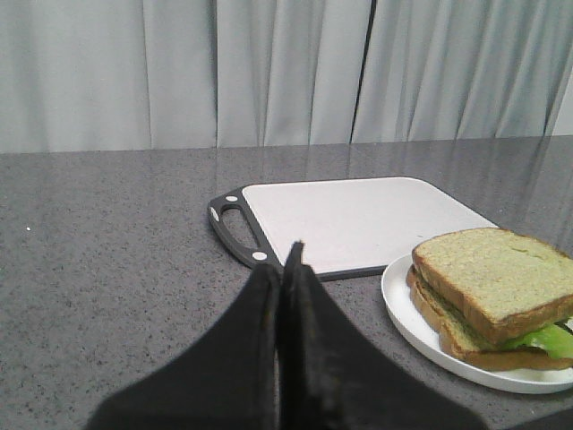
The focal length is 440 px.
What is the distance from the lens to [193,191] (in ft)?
2.060

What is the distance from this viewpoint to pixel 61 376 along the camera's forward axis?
31.1 cm

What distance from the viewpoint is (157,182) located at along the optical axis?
649 mm

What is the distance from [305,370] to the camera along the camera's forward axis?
0.073 meters

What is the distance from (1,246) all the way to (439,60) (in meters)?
0.828

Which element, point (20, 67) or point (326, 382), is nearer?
point (326, 382)

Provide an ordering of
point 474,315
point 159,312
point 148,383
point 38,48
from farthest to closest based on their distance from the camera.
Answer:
point 38,48 → point 159,312 → point 474,315 → point 148,383

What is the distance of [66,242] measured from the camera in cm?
47.5

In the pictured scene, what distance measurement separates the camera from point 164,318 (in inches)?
14.75

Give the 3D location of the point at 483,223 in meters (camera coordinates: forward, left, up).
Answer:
(0.586, -0.261, -0.038)

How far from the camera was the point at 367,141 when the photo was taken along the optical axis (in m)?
0.939

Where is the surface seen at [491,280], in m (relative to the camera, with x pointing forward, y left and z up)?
(0.355, -0.165, -0.069)

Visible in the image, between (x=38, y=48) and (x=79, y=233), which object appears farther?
(x=38, y=48)

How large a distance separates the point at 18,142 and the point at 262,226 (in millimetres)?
455

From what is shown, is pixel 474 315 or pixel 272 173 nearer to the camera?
pixel 474 315

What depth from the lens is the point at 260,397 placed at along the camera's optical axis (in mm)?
61

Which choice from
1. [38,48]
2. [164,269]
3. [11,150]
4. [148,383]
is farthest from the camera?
[11,150]

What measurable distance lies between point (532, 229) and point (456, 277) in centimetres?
28.9

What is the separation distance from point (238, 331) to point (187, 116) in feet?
2.445

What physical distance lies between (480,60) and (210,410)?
103.1cm

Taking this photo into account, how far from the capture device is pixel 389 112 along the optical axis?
0.931 meters

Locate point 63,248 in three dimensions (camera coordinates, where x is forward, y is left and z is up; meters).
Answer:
(0.463, 0.235, -0.056)

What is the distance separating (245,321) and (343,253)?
16.07 inches
